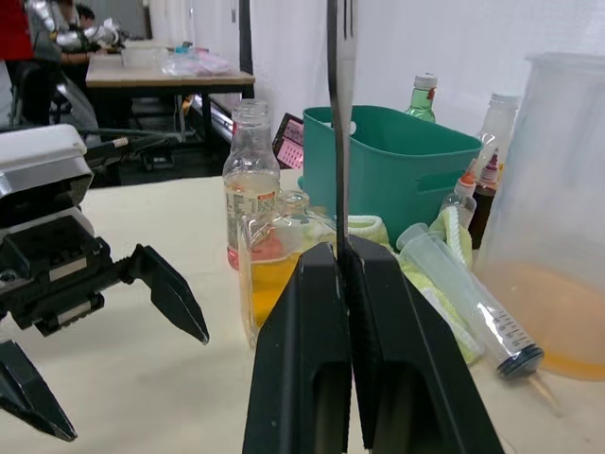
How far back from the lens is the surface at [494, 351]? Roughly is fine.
About 13 inches
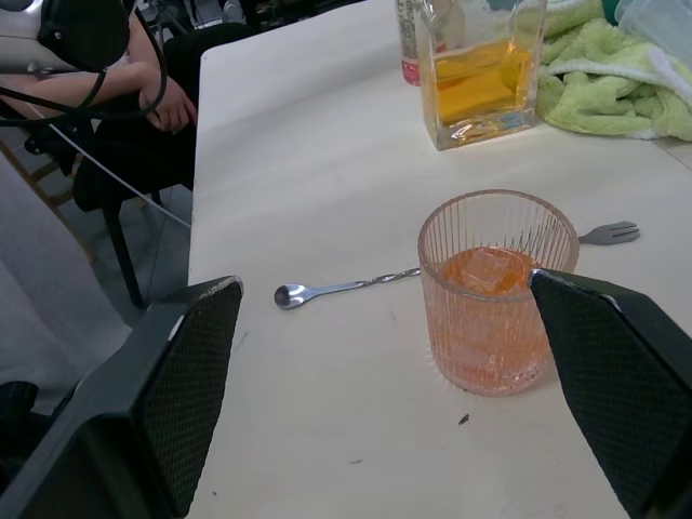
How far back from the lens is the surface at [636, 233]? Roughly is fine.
About 11 inches
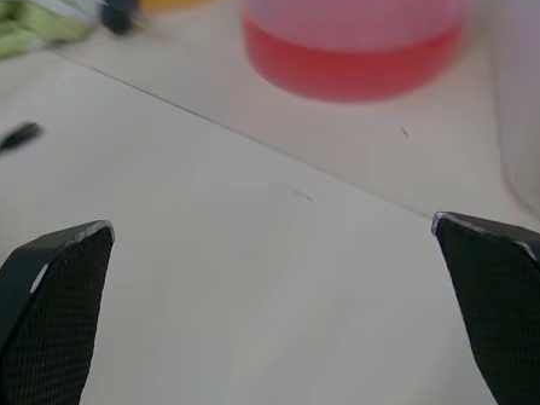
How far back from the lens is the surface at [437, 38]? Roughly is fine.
About 12 inches
